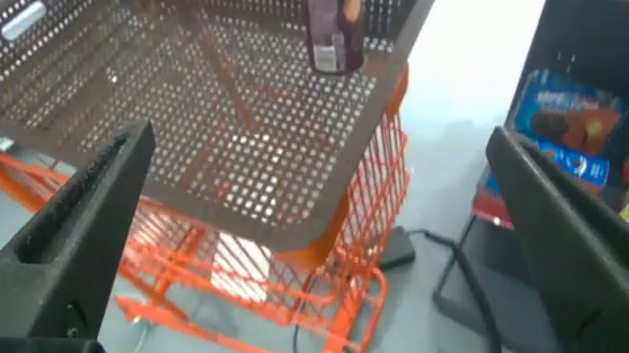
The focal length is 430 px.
Q: How far away does the chip can located at (x=328, y=0) sit from the point where this was shot in meters? Leave out the unit.
A: 0.410
Q: How far away does pixel (x=474, y=260) sit from the point where this was shot in meters? Leave out the unit.
A: 1.025
Q: How far away does pixel (x=117, y=36) sit from the point where this was shot in meters? Leave out the unit.
A: 0.590
Q: How far away does pixel (x=212, y=47) sit from the point where this was shot in meters? Leave out the unit.
A: 0.560
Q: How far away does pixel (x=449, y=226) sit from the point where this was shot in meters? Leave out the unit.
A: 1.155
Q: How far away does pixel (x=230, y=221) sit from the point where this was shot in meters? Leave out the unit.
A: 0.360
Q: How far is pixel (x=195, y=344) from where the picture was taken in meters? Leave out the unit.
A: 1.077
Q: Camera-to-pixel (x=96, y=72) range in meters? Leave out the unit.
A: 0.547
